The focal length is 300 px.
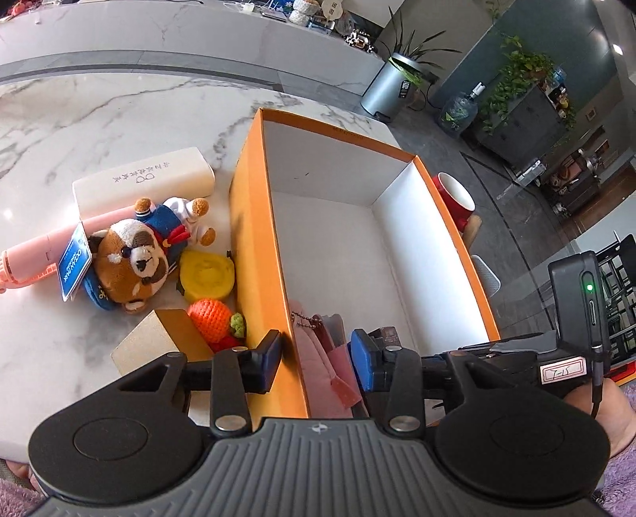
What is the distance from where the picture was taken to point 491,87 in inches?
71.67

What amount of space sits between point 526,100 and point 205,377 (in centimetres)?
277.9

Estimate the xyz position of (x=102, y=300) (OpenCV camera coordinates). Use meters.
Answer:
(-0.159, 0.024, 0.175)

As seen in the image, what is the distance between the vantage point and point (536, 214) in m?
2.531

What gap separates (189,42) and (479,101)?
218.3cm

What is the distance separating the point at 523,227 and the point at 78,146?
8.760 ft

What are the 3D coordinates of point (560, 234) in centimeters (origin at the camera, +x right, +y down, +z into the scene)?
(309.6, -42.4, 285.3)

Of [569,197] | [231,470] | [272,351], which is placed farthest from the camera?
[569,197]

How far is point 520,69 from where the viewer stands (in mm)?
1536

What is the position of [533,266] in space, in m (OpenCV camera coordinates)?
(1.570, -0.009, 1.767)

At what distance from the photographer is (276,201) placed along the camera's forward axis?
335 millimetres

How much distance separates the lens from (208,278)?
0.241m

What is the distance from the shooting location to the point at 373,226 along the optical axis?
39.4 centimetres

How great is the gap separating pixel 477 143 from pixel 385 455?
2.793m

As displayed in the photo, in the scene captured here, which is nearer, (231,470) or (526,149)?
(231,470)

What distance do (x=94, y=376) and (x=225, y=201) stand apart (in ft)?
0.733

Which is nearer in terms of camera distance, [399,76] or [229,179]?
[229,179]

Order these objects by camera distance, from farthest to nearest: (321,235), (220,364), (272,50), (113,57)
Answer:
(272,50) → (113,57) → (321,235) → (220,364)

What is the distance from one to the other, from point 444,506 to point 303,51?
177.9 centimetres

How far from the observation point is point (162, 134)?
32.1 cm

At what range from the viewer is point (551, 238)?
2474 mm

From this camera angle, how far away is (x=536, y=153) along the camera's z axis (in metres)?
2.322
